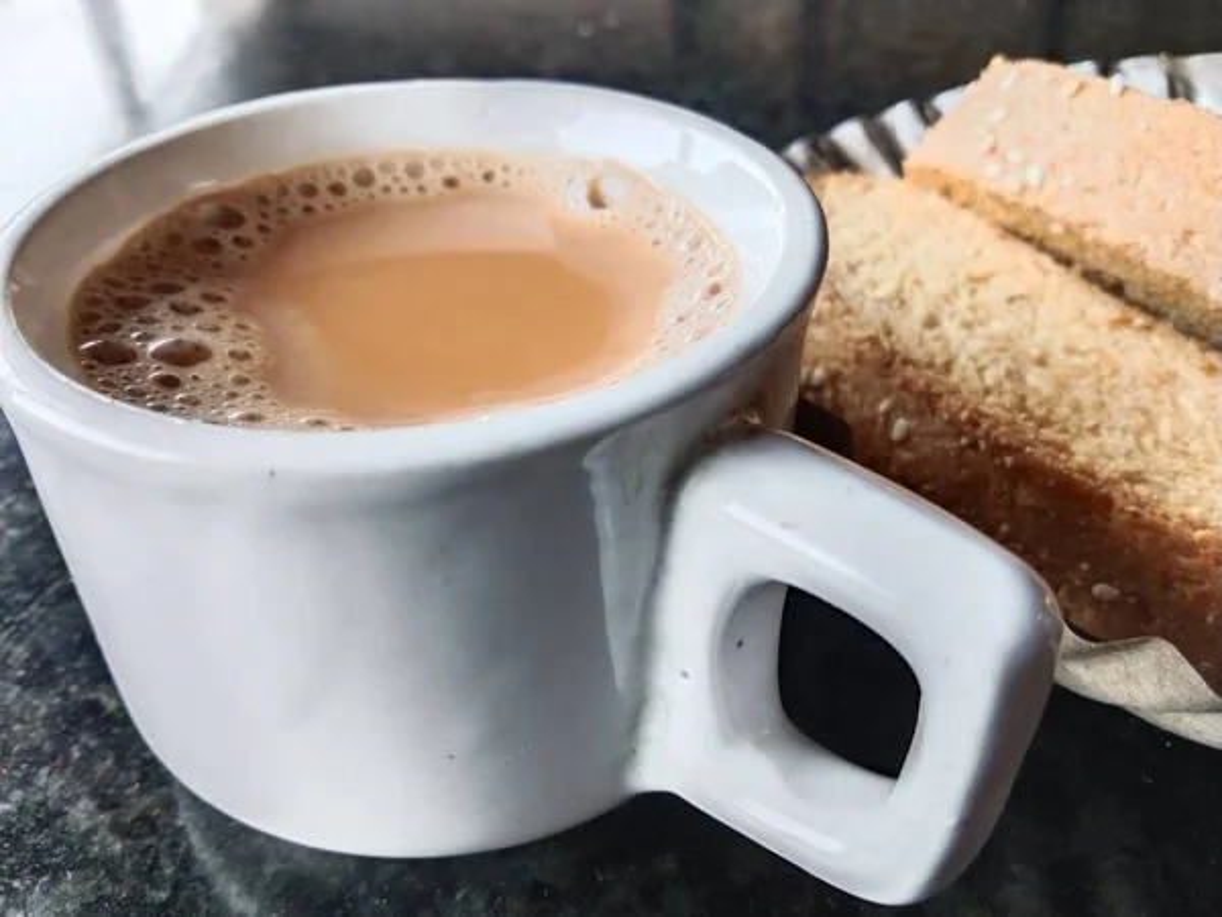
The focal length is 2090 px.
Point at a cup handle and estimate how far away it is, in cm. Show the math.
Position in the image: (886, 591)
Endpoints: (715, 453), (960, 869)
Apparent size = √((960 - 715)² + (869 - 453)²) = 483 px
Real size ≈ 4.0 cm
Distance = focal length · real size / apparent size = 2090 · 4.0 / 483 = 17.3 cm
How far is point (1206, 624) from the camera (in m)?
0.235
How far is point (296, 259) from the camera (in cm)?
22.3
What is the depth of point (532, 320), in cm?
21.3
